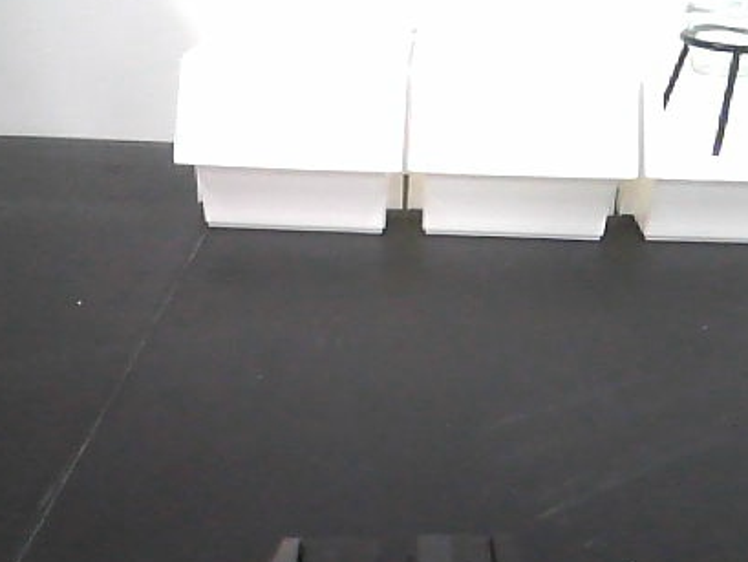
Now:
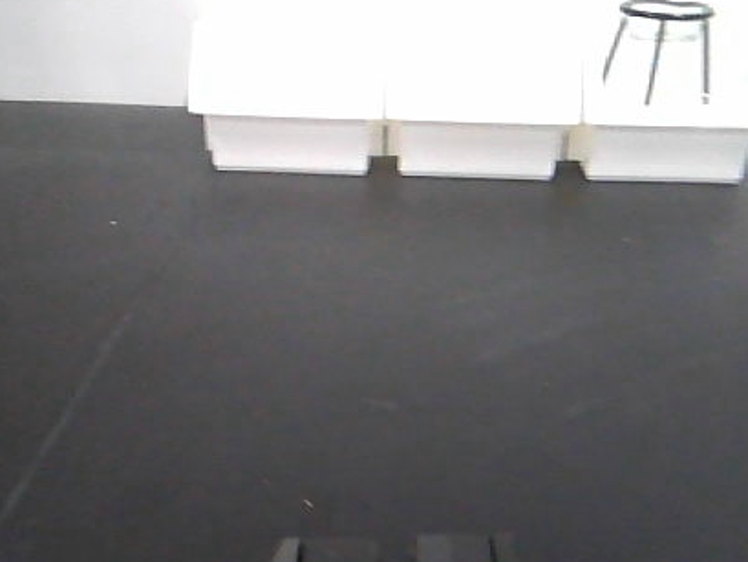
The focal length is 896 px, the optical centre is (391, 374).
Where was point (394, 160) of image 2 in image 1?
[416, 214]
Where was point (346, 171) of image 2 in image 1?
[359, 228]
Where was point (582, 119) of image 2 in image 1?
[641, 173]
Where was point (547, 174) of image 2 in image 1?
[598, 233]
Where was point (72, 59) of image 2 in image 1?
[46, 88]
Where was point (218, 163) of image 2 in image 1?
[210, 219]
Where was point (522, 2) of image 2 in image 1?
[562, 25]
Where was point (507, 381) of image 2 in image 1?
[575, 561]
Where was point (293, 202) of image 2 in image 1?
[296, 272]
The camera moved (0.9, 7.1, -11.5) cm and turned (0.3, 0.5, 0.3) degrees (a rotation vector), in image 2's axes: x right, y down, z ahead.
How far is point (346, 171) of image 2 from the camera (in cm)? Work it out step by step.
Same point in image 1: (359, 228)
Lens distortion: small
Corrected for the turn = (359, 228) rotated by (-0.3, -0.5, -0.3) degrees = (350, 233)
Shift in y = 233 − 171 = 62 px
Pixels from centre = 233 − 374 = -141 px
Depth = (focal length × move down − pixels from centre × move ahead) ÷ shift = (896 × 7.1 − (-141) × (-11.5)) ÷ 62 = (6361.6 − 1621.5) ÷ 62 = 4740.1 ÷ 62 = 76.5 cm
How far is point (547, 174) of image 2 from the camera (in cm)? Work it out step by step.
Same point in image 1: (598, 233)
Lens distortion: small
Corrected for the turn = (598, 233) rotated by (-0.3, -0.5, -0.3) degrees = (589, 237)
Shift in y = 237 − 174 = 63 px
Pixels from centre = 237 − 374 = -137 px
Depth = (focal length × move down − pixels from centre × move ahead) ÷ shift = (896 × 7.1 − (-137) × (-11.5)) ÷ 63 = (6361.6 − 1575.5) ÷ 63 = 4786.1 ÷ 63 = 76.0 cm
